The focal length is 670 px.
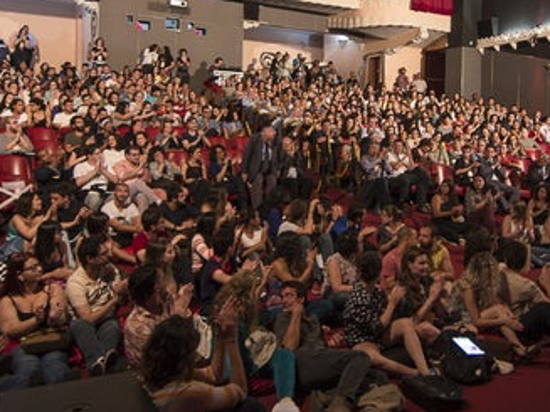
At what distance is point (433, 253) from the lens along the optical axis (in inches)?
214

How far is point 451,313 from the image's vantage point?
4.68 m

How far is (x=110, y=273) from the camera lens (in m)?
4.19

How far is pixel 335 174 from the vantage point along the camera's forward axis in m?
9.97

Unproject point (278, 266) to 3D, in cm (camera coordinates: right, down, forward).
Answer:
(3, 38, 441)

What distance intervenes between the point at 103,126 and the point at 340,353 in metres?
5.78

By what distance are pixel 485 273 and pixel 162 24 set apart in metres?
13.0

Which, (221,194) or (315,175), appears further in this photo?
(315,175)

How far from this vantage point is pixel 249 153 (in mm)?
8049

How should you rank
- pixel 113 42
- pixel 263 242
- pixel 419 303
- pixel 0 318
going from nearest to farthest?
1. pixel 0 318
2. pixel 419 303
3. pixel 263 242
4. pixel 113 42

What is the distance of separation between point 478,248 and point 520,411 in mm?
1434

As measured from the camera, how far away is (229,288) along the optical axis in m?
3.43

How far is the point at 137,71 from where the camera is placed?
511 inches

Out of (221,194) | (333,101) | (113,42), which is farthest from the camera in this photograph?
(113,42)

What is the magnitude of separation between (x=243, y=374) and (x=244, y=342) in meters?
0.70

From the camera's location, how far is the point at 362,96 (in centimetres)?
1421

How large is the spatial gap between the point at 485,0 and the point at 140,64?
9.66m

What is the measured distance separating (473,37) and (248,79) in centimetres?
735

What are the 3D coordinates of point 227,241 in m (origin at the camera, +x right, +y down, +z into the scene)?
(-0.36, 0.27, 5.36)

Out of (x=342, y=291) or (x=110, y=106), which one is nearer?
(x=342, y=291)

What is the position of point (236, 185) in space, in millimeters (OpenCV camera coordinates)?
(-449, -258, 8157)

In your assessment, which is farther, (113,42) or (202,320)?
(113,42)

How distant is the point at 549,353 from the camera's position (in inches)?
180
